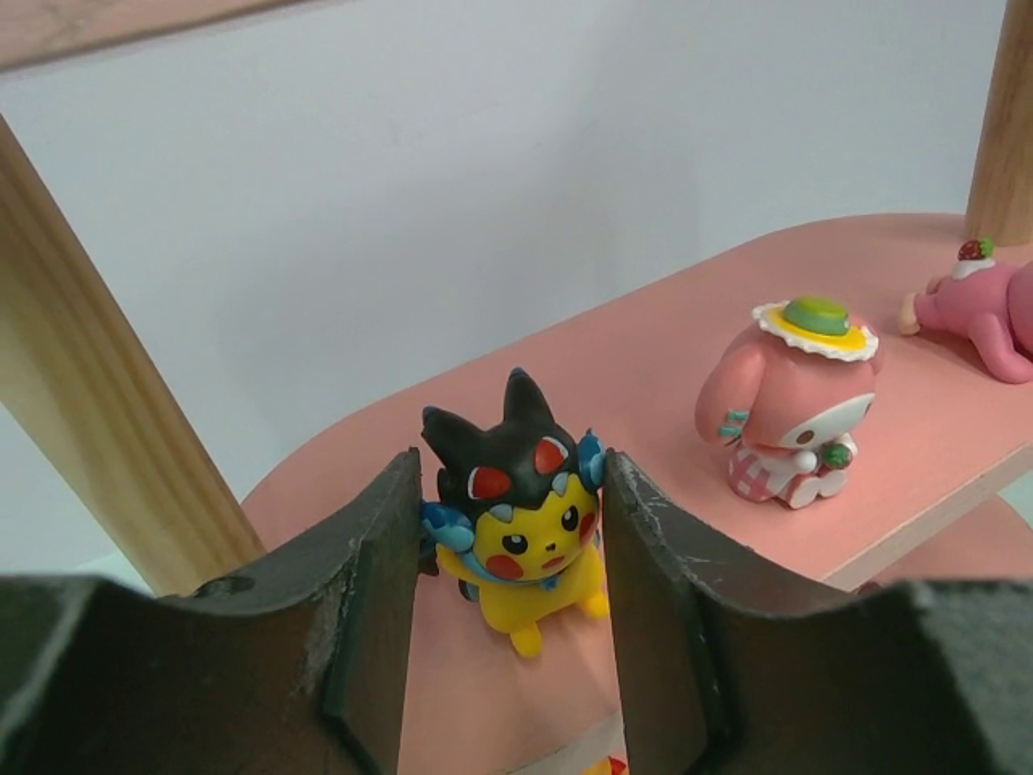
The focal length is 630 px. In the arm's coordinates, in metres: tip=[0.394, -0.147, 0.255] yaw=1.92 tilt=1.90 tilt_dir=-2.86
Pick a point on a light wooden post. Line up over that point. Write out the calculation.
Light wooden post: at (998, 213)
Spot straight below the gripper: (514, 467)
Error right in the picture ≈ 0.218 m
Error up in the picture ≈ 0.170 m
Picture right, in the arm's axes = (cos(yaw), sin(yaw)) = (cos(1.92), sin(1.92)) = (-0.342, 0.940)
Picture up, in the arm's axes = (-sin(yaw), cos(yaw)) = (-0.940, -0.342)
Move = error right × picture right + error up × picture up = 0.218 × (-0.342, 0.940) + 0.170 × (-0.940, -0.342) = (-0.234, 0.147) m
Target = tip + move = (0.394, -0.147) + (-0.234, 0.147) = (0.160, 0.000) m
Distance to move = √((-0.234)² + 0.147²) = 0.276 m
Lined up before moving (within 0.02 m)? 0.276 ≥ 0.02, so no
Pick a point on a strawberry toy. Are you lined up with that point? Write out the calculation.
Strawberry toy: at (977, 249)
Spot straight below the gripper: (514, 467)
Error right in the picture ≈ 0.166 m
Error up in the picture ≈ 0.100 m
Picture right, in the arm's axes = (cos(yaw), sin(yaw)) = (cos(1.92), sin(1.92)) = (-0.342, 0.940)
Picture up, in the arm's axes = (-sin(yaw), cos(yaw)) = (-0.940, -0.342)
Move = error right × picture right + error up × picture up = 0.166 × (-0.342, 0.940) + 0.100 × (-0.940, -0.342) = (-0.151, 0.122) m
Target = tip + move = (0.394, -0.147) + (-0.151, 0.122) = (0.243, -0.025) m
Distance to move = √((-0.151)² + 0.122²) = 0.194 m
Lined up (within 0.02 m)? 0.194 ≥ 0.02, so no
